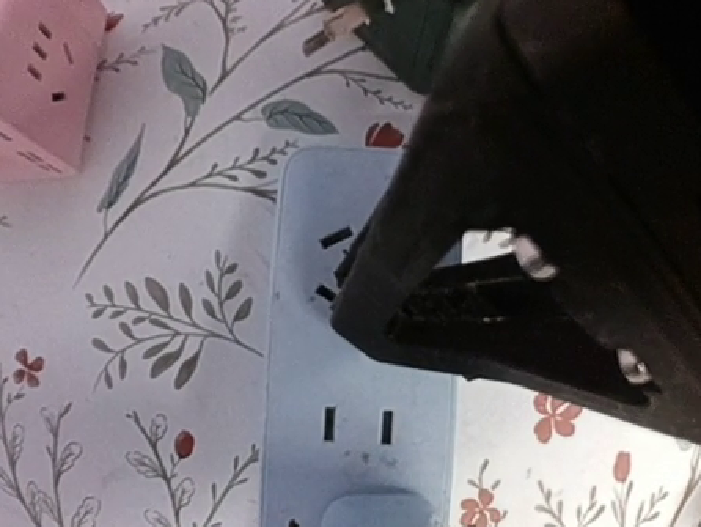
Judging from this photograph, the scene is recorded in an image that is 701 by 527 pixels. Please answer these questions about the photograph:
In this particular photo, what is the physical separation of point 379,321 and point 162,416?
3.27 inches

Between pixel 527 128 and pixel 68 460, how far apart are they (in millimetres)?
157

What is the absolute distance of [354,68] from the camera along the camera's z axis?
157mm

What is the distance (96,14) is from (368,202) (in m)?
0.11

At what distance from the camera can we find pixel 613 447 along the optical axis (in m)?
0.14

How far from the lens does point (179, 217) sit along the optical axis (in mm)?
150

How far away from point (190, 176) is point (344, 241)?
2.36 inches

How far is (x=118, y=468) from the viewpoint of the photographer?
139 millimetres

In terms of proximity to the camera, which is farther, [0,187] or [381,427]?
[0,187]

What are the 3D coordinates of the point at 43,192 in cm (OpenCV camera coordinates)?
(-9.8, -2.3, 15.1)

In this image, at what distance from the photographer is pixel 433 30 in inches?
4.67

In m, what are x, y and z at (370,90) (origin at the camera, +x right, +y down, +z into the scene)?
(0.006, -0.052, 0.156)

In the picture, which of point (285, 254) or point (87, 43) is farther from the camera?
point (87, 43)

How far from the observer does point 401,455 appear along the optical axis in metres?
0.11

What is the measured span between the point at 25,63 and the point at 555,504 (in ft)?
0.62

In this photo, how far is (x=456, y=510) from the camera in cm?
13.8

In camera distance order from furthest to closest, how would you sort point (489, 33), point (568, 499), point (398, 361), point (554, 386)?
point (568, 499)
point (398, 361)
point (554, 386)
point (489, 33)

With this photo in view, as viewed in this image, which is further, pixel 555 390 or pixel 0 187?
pixel 0 187

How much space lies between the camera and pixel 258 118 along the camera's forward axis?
0.15 metres

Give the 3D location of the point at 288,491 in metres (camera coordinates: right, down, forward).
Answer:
(-0.014, 0.050, 0.110)

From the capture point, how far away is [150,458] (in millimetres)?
140

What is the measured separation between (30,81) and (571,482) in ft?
0.61

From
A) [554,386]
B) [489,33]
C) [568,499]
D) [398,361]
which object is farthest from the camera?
[568,499]
